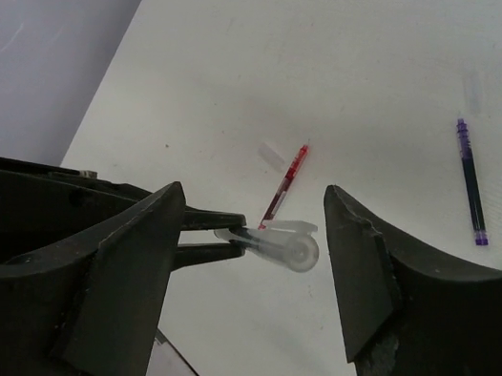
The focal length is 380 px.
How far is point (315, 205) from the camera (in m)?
0.411
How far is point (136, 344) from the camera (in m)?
0.102
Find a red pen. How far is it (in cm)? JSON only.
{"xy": [295, 165], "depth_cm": 43.0}
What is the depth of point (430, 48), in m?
0.387
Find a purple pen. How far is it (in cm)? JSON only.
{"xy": [477, 220], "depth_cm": 32.0}
